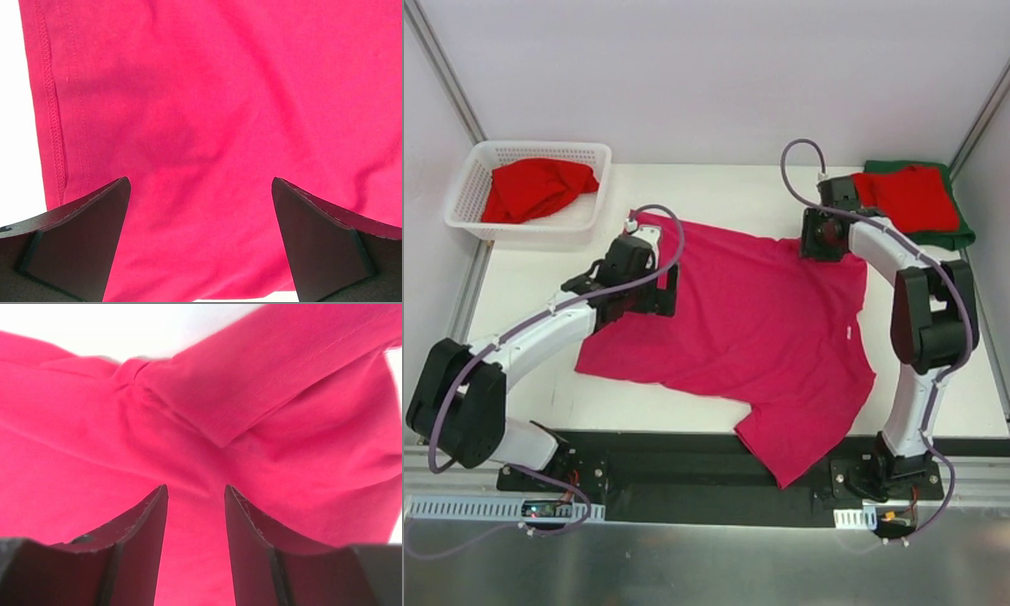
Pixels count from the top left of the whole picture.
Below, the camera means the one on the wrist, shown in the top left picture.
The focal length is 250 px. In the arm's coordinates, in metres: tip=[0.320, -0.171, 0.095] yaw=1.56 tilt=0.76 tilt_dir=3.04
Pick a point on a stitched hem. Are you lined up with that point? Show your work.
Stitched hem: pixel (54, 126)
Where the gripper would land if lowered vertically: (193, 162)
Gap right in the picture ≈ -0.123 m
Gap up in the picture ≈ 0.034 m
Picture right, in the arm's axes = (cos(yaw), sin(yaw)) = (cos(1.56), sin(1.56)) = (0.011, 1.000)
Picture up, in the arm's axes = (-sin(yaw), cos(yaw)) = (-1.000, 0.011)
Move = gap right * picture right + gap up * picture up = -0.123 * (0.011, 1.000) + 0.034 * (-1.000, 0.011) = (-0.035, -0.123) m
Goal = tip + move = (0.320, -0.171) + (-0.035, -0.123) = (0.285, -0.294) m
Length of the move = sqrt((-0.035)^2 + (-0.123)^2) = 0.128 m
Lined up (within 0.02 m)? 0.128 >= 0.02, so no
